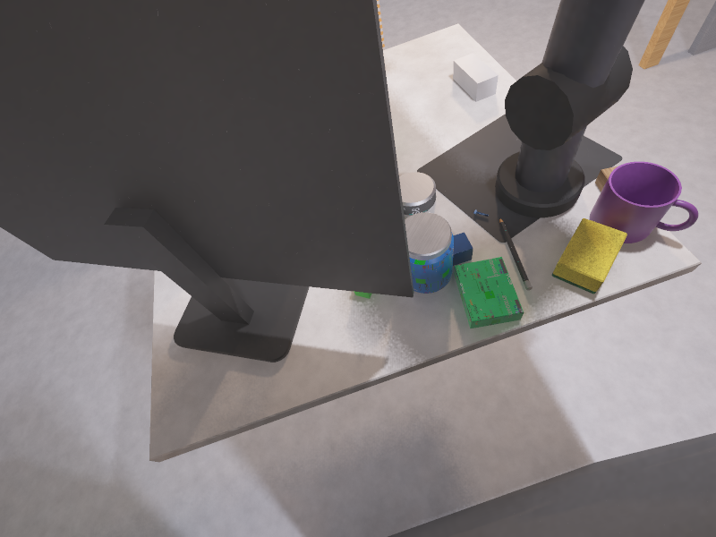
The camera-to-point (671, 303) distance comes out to 1376 mm.
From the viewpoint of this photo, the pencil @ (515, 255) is 606 mm away.
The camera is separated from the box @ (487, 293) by 562 mm.
